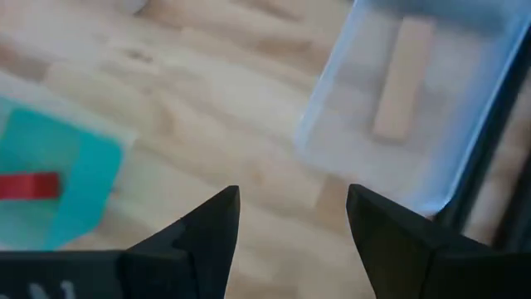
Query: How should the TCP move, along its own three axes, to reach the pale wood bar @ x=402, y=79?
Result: right 12.4 cm / up 2.9 cm / forward 18.4 cm
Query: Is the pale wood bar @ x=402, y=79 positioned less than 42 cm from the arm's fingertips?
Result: yes
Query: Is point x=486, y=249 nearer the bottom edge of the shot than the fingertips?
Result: yes
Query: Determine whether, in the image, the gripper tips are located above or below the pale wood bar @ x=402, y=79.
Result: below
